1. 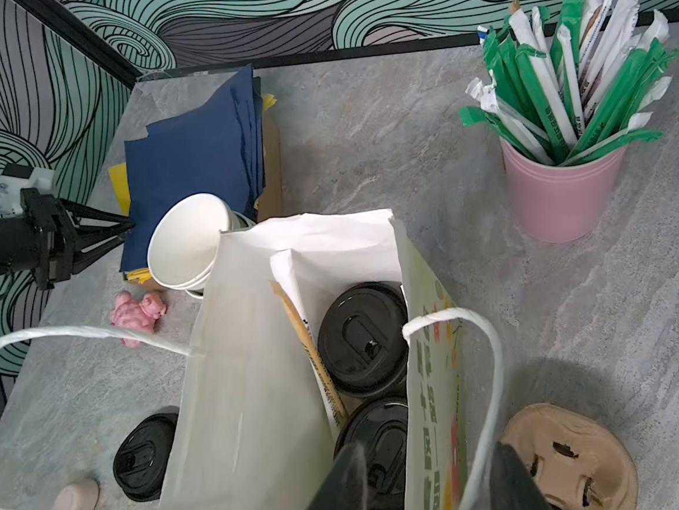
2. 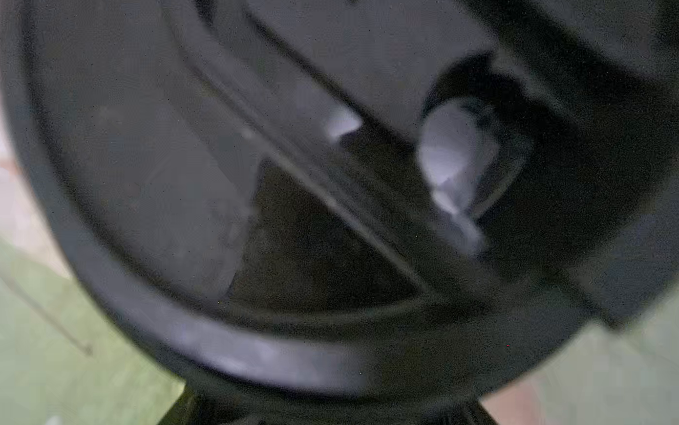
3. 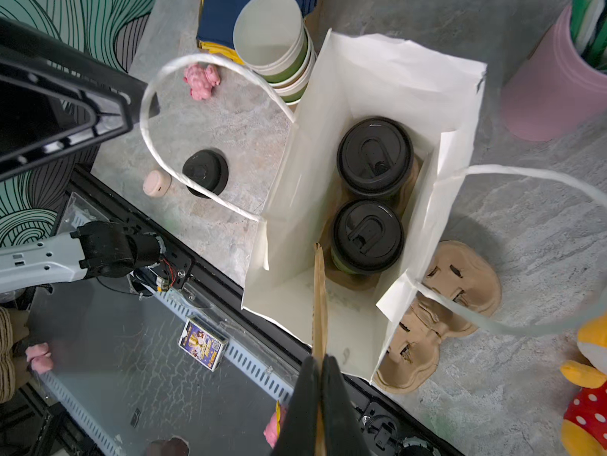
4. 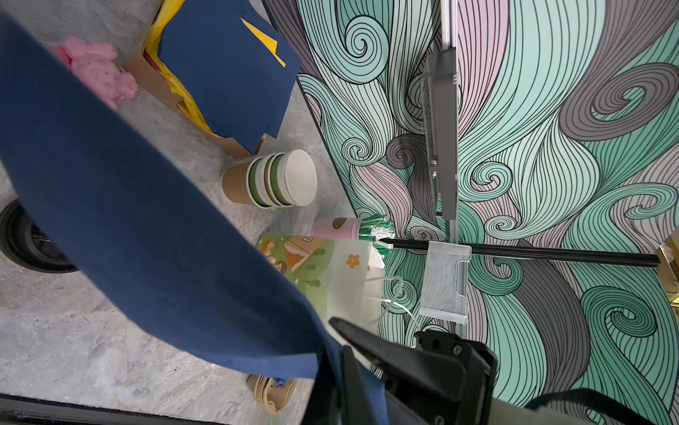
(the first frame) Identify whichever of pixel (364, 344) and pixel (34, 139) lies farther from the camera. pixel (34, 139)
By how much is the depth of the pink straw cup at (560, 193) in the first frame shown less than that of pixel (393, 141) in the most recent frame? 17.9in
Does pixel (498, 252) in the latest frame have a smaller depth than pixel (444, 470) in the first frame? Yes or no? no
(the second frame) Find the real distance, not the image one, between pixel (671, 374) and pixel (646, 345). 1.0in
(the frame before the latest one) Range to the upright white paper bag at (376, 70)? 7.9in
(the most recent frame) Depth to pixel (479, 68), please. 21.4in
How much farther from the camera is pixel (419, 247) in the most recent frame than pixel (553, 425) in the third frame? 28.8in
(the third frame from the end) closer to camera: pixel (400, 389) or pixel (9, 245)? pixel (400, 389)
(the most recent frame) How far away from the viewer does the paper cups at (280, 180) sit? 14.6in
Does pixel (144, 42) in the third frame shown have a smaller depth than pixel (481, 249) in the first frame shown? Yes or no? no
